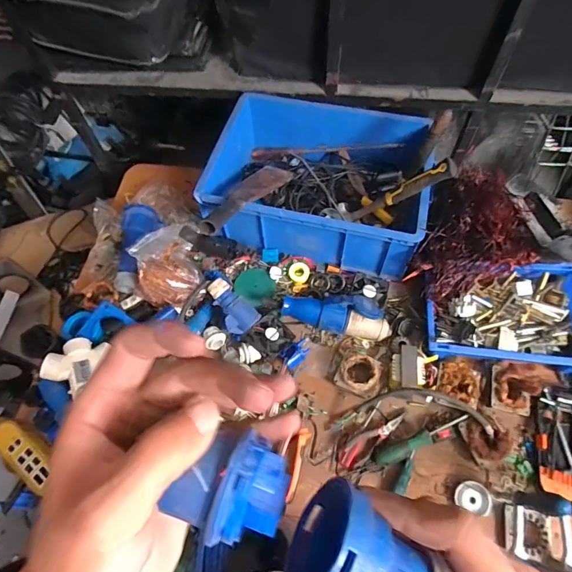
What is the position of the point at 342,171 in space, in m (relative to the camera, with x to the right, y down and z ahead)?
(0.145, -0.293, 0.998)

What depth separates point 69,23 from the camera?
2.721ft

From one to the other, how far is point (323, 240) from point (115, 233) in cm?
54.1

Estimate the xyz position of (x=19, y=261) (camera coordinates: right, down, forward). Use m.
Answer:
(-0.851, -0.078, 1.279)

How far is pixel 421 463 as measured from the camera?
74.0cm

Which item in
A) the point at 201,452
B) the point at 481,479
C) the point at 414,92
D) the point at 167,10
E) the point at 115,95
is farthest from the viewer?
the point at 115,95

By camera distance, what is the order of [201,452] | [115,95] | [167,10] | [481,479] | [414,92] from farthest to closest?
1. [115,95]
2. [414,92]
3. [167,10]
4. [481,479]
5. [201,452]

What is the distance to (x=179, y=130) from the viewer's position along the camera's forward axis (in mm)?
1759

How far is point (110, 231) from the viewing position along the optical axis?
101.4cm

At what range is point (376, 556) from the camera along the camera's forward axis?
0.159 metres

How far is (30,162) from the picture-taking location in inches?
59.28

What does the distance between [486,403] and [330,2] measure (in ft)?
2.874

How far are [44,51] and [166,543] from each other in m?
1.070

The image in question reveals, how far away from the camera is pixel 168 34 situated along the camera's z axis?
0.898 metres

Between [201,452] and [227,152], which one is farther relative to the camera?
[227,152]

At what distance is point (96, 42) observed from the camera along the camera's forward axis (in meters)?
0.873

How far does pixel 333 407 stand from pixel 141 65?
0.894 metres

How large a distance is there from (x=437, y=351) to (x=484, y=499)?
0.884 ft

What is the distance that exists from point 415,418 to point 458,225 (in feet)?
1.280

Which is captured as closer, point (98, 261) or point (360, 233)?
point (360, 233)

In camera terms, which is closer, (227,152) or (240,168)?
(227,152)

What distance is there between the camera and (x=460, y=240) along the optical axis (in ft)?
2.525

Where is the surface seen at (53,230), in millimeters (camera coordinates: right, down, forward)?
(-774, -185, 1330)
